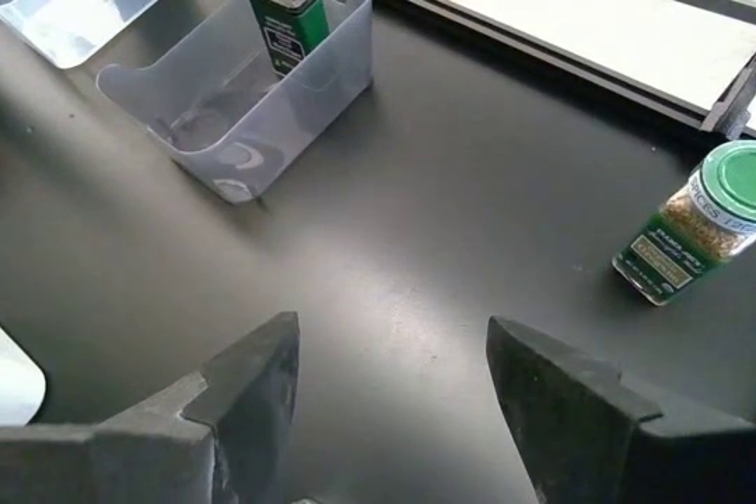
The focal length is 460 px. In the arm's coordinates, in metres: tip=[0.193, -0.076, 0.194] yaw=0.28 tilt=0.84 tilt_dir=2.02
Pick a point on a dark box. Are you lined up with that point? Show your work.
Dark box: at (284, 32)
Where the gripper would land if lowered straight down: (428, 426)
Gap right in the picture ≈ -0.092 m
Gap up in the picture ≈ 0.292 m
Picture right, in the arm's axes = (cos(yaw), sin(yaw)) = (cos(0.28), sin(0.28)) = (0.961, 0.276)
Picture up, in the arm's axes = (-sin(yaw), cos(yaw)) = (-0.276, 0.961)
Move = gap right × picture right + gap up × picture up = -0.092 × (0.961, 0.276) + 0.292 × (-0.276, 0.961) = (-0.169, 0.255) m
Target = tip + move = (0.193, -0.076) + (-0.169, 0.255) = (0.024, 0.179) m
Length of the move = √((-0.169)² + 0.255²) = 0.306 m
Lined up (within 0.02 m)? 0.306 ≥ 0.02, so no
